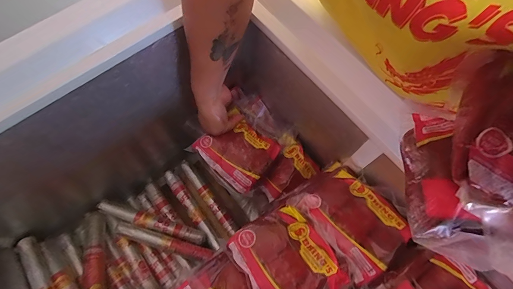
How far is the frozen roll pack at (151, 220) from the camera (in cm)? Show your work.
Edge pixels: (98, 204), (205, 240)
True size ≈ 24.0 cm
Size in the image = √((205 - 98)² + (240 - 204)²) = 113 px
Focal length ≈ 290 px
Depth = focal length · true size / size in the image = 290 · 24.0 / 113 = 61.6 cm
